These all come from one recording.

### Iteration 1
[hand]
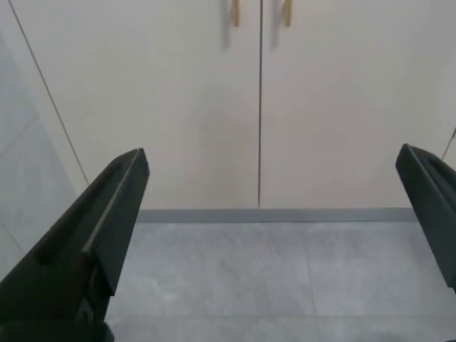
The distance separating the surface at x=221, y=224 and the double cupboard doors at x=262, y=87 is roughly 0.469 metres.

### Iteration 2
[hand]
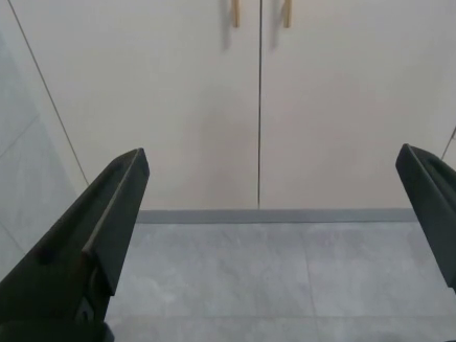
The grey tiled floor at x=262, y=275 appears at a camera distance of 0.855 metres.
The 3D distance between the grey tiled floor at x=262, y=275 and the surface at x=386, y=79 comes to 0.541 metres.
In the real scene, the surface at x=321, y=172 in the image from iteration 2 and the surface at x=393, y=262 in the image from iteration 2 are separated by 0.332 metres, point to point.
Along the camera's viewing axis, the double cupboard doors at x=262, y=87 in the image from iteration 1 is 0.632 metres out.

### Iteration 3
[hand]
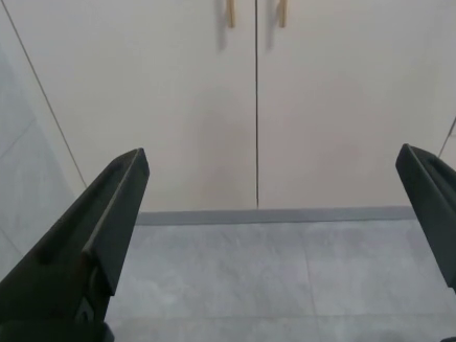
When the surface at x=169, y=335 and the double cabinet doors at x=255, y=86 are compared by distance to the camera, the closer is the double cabinet doors at x=255, y=86.
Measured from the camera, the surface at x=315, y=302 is 0.792 metres away.
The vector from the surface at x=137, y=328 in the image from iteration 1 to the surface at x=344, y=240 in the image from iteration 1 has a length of 0.567 metres.
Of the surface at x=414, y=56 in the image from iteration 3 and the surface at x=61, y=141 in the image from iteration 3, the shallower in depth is the surface at x=414, y=56 in the image from iteration 3.
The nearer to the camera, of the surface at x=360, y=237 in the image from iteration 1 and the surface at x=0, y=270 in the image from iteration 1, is the surface at x=0, y=270 in the image from iteration 1.
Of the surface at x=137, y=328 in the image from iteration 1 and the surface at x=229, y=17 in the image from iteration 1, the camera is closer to the surface at x=229, y=17 in the image from iteration 1.
